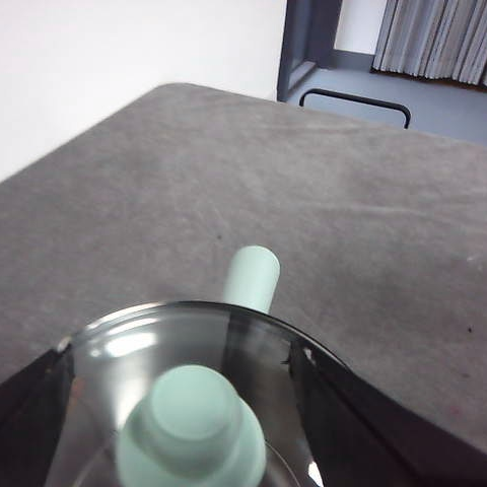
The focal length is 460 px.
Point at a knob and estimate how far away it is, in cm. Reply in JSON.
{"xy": [192, 423], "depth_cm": 14.1}
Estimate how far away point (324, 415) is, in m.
0.098
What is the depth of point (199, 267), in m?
0.461
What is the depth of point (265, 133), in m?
0.678
